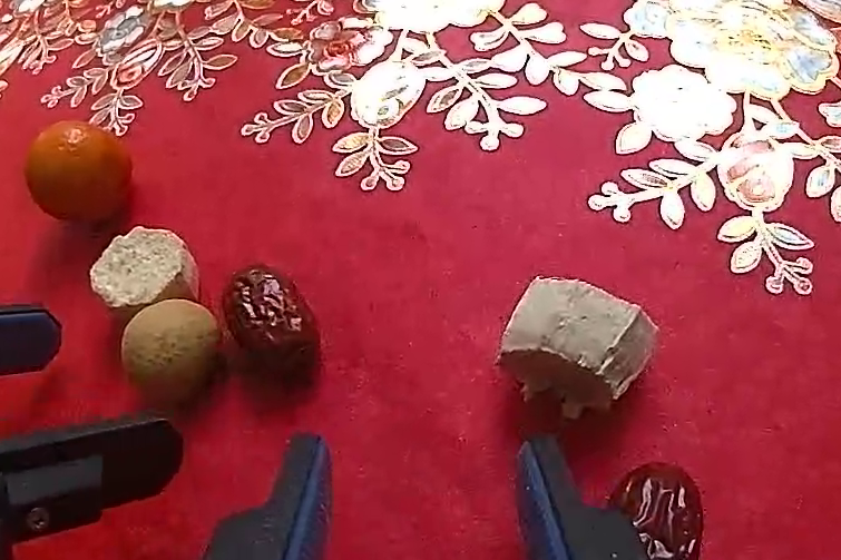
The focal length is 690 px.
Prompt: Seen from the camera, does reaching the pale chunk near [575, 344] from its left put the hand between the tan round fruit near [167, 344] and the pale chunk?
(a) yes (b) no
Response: (a) yes

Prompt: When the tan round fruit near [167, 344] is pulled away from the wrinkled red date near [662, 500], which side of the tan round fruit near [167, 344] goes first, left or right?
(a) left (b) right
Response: (a) left

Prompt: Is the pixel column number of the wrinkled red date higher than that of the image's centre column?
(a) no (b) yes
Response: (b) yes

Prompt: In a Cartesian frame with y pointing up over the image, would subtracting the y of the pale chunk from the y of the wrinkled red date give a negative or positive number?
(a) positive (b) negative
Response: (b) negative

